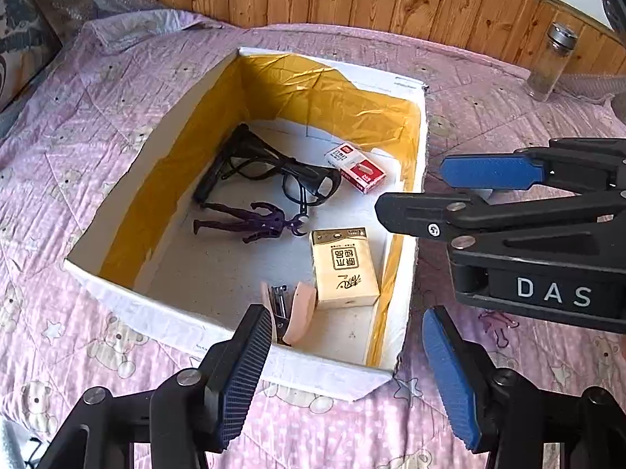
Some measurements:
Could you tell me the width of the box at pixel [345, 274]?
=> 5.4 centimeters
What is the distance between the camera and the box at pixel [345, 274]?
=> 30.1 centimeters
